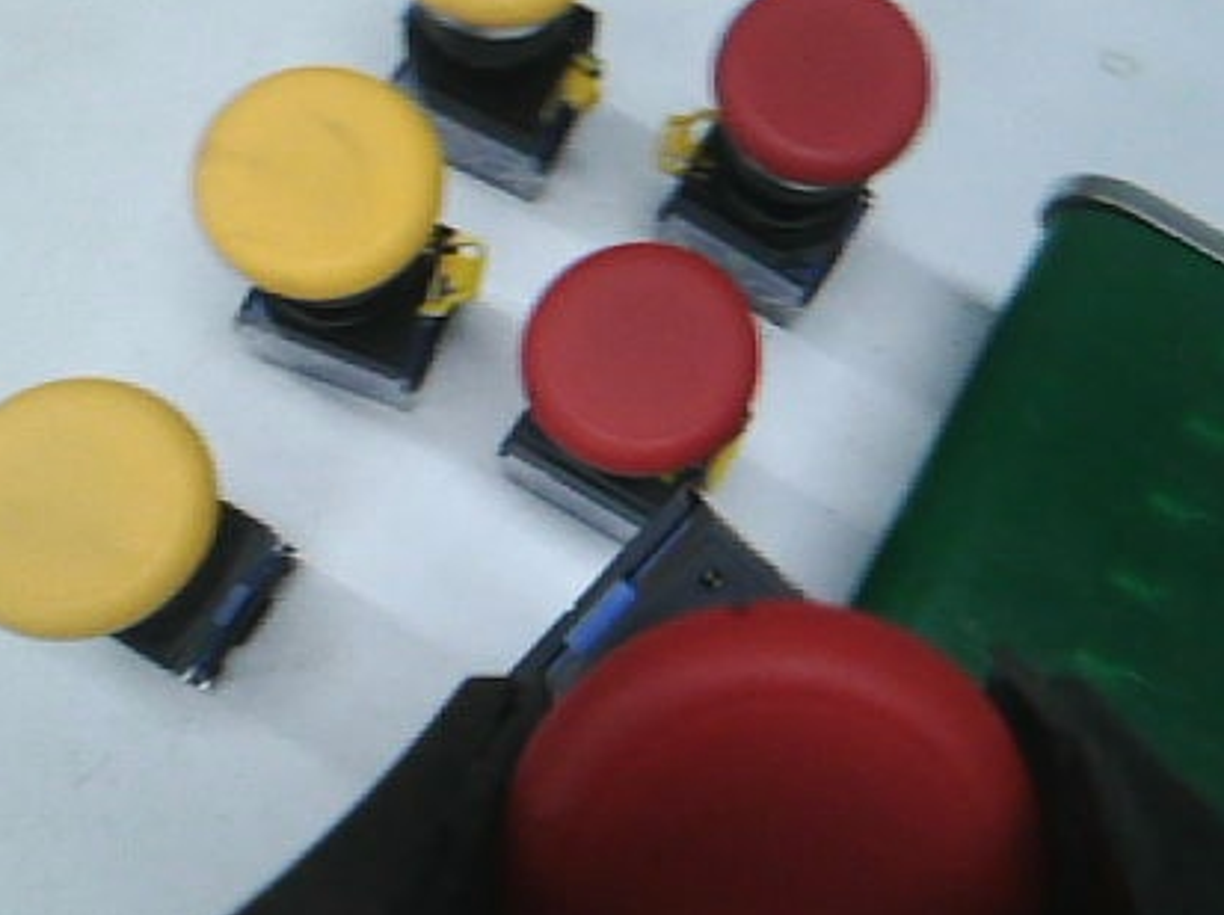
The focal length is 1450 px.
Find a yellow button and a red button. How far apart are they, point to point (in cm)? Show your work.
Yellow button: at (75, 507), depth ~ 20.9 cm
Red button: at (772, 815), depth ~ 9.9 cm
Gap in the image plane ~ 10.0 cm
Depth gap = 20.9 - 9.9 = 11.0 cm
Distance = sqrt(gap in the image plane**2 + depth gap**2) = sqrt(10.0**2 + 11.0**2) = 14.9 cm
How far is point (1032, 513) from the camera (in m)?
0.237
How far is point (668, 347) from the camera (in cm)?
22.7
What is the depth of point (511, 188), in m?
0.305
